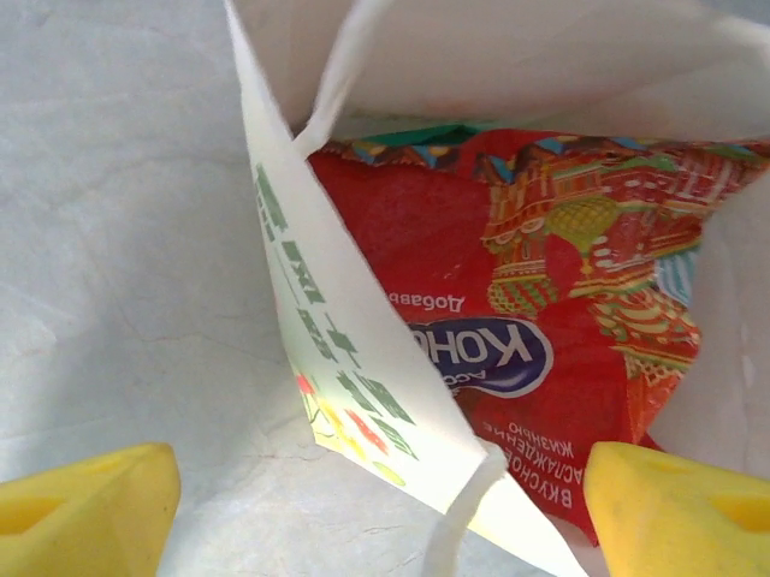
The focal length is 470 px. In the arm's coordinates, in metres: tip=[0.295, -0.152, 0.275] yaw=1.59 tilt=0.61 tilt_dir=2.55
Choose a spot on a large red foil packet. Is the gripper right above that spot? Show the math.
Large red foil packet: pixel (531, 253)
Where the gripper would land: (243, 352)
Error right in the image: about 0.078 m
Error up in the image: about 0.051 m
Image right, in the arm's axes = (cos(yaw), sin(yaw)) = (cos(1.59), sin(1.59)) = (-0.019, 1.000)
Image up, in the arm's axes = (-sin(yaw), cos(yaw)) = (-1.000, -0.019)
Move = error right * image right + error up * image up = 0.078 * (-0.019, 1.000) + 0.051 * (-1.000, -0.019) = (-0.052, 0.077) m
Goal = tip + move = (0.295, -0.152) + (-0.052, 0.077) = (0.243, -0.075) m
Length of the move = sqrt((-0.052)^2 + 0.077^2) = 0.093 m
Lined up (within 0.02 m)? 0.093 >= 0.02, so no
